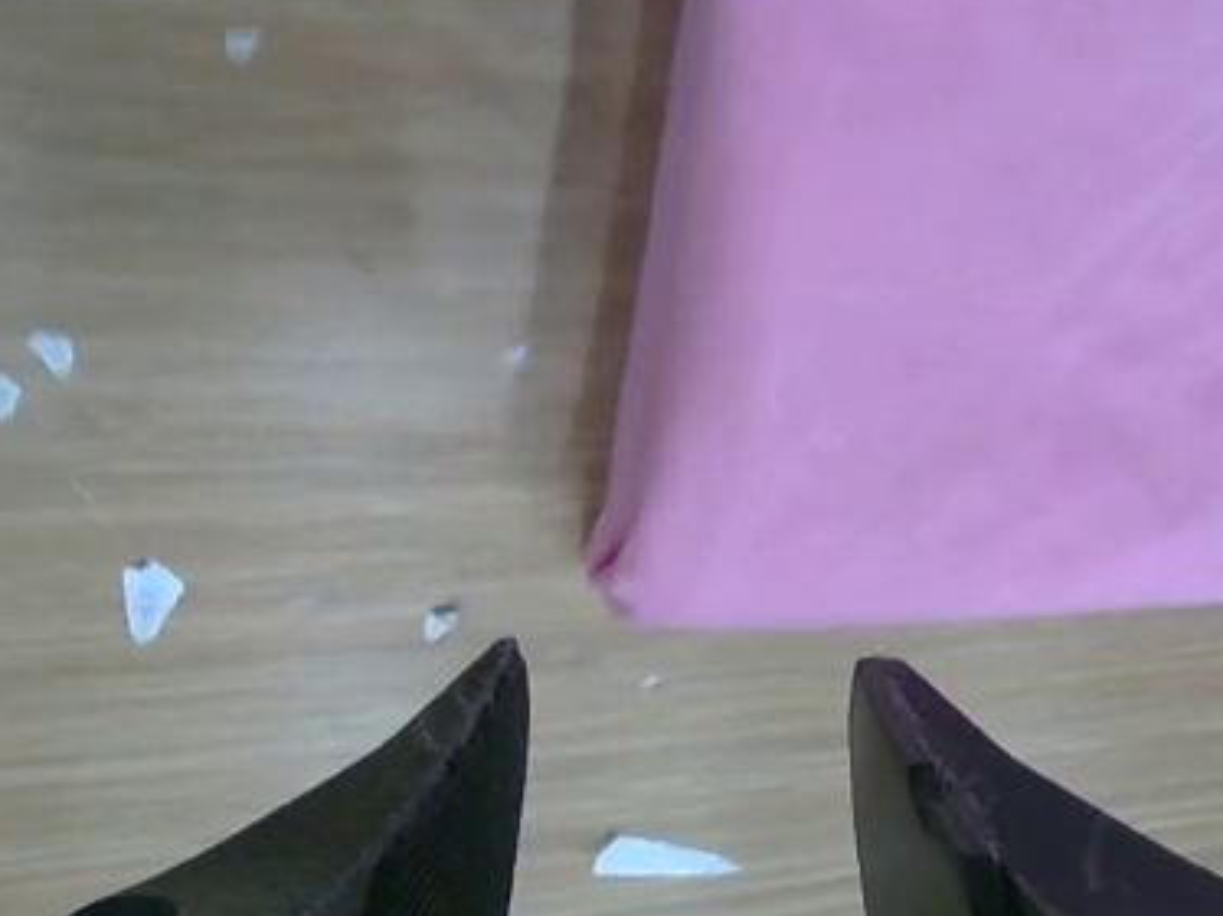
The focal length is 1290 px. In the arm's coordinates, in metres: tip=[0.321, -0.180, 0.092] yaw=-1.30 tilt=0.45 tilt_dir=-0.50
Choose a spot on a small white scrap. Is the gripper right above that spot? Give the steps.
Small white scrap: pixel (632, 855)
Going straight down, the gripper lands at: (556, 396)
Offset right in the image ≈ 0.011 m
Offset up in the image ≈ -0.115 m
Image right, in the arm's axes = (cos(yaw), sin(yaw)) = (cos(-1.30), sin(-1.30)) = (0.267, -0.964)
Image up, in the arm's axes = (-sin(yaw), cos(yaw)) = (0.964, 0.267)
Move = offset right · image right + offset up · image up = 0.011 · (0.267, -0.964) + (-0.115) · (0.964, 0.267) = (-0.108, -0.041) m
New position = tip + move = (0.321, -0.180) + (-0.108, -0.041) = (0.213, -0.221) m
Length of the move = √((-0.108)² + (-0.041)²) = 0.116 m
Lined up (within 0.02 m)? 0.116 ≥ 0.02, so no
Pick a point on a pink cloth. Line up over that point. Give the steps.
Pink cloth: pixel (1214, 184)
Going straight down, the gripper lands at: (556, 396)
Offset right in the image ≈ 0.108 m
Offset up in the image ≈ 0.029 m
Image right, in the arm's axes = (cos(yaw), sin(yaw)) = (cos(-1.30), sin(-1.30)) = (0.267, -0.964)
Image up, in the arm's axes = (-sin(yaw), cos(yaw)) = (0.964, 0.267)
Move = offset right · image right + offset up · image up = 0.108 · (0.267, -0.964) + 0.029 · (0.964, 0.267) = (0.057, -0.096) m
New position = tip + move = (0.321, -0.180) + (0.057, -0.096) = (0.378, -0.276) m
Length of the move = √(0.057² + (-0.096)²) = 0.112 m
Lined up already (within 0.02 m)? 0.112 ≥ 0.02, so no
